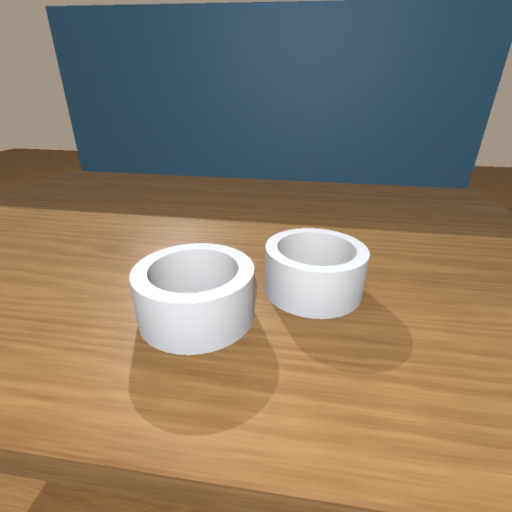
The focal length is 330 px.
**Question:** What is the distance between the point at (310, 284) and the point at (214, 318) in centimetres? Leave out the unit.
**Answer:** 8.9

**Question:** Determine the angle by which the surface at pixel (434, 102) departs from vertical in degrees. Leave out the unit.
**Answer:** 0

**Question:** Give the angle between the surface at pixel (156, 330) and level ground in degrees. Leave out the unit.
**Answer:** 90

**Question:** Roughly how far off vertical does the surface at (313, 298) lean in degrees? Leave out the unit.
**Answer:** 0

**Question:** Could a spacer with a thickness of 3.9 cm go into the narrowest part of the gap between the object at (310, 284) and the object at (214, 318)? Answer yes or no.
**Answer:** No

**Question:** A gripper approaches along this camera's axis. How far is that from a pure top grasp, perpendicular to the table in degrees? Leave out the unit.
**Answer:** 63

